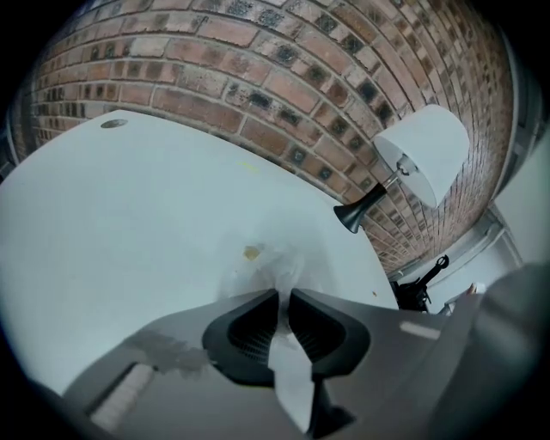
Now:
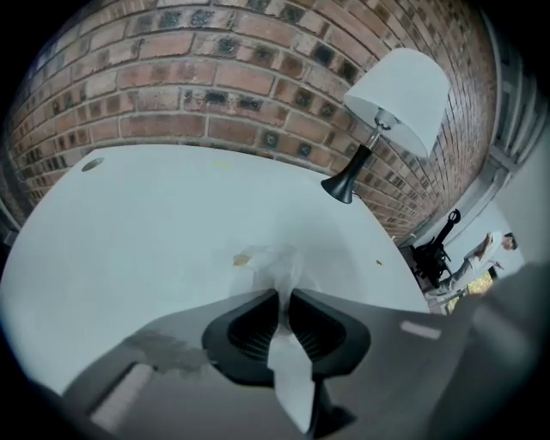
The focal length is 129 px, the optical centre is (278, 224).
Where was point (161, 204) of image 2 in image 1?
[186, 191]
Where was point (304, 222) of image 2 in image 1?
[319, 244]
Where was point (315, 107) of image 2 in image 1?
[347, 138]
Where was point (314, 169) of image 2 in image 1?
[328, 193]
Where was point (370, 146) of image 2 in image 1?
[387, 186]
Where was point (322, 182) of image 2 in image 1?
[335, 208]
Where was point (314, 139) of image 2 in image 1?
[337, 166]
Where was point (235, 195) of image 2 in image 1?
[262, 203]
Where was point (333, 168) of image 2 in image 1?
[346, 197]
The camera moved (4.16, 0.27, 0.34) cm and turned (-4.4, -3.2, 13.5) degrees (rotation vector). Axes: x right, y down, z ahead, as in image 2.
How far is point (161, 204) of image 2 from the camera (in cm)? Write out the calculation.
In image 1: (186, 191)
Lens distortion: too large to triangulate
Depth ≈ 12.8 cm
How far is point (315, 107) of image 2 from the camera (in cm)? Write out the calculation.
In image 1: (347, 138)
Lens distortion: too large to triangulate
Depth ≈ 24.8 cm
